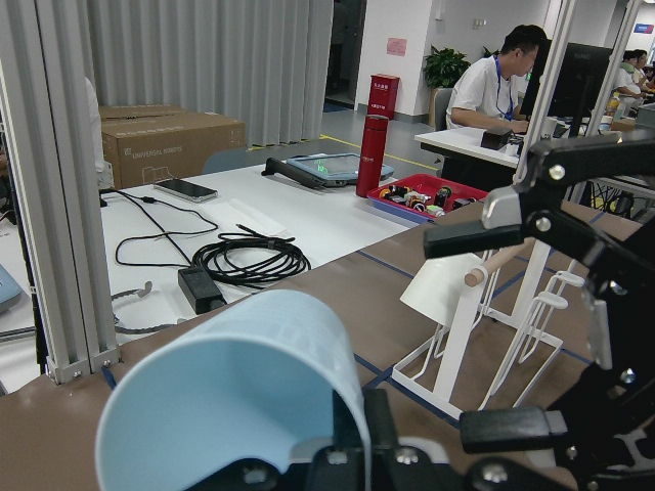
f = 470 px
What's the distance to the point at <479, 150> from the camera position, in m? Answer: Roughly 1.942 m from the viewpoint.
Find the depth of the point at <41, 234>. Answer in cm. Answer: 41.9 cm.
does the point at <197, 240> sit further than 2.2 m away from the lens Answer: no
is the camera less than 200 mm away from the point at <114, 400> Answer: yes
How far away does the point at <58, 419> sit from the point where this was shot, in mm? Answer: Depth: 458 mm.
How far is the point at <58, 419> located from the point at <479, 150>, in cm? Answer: My estimate is 181.1 cm.
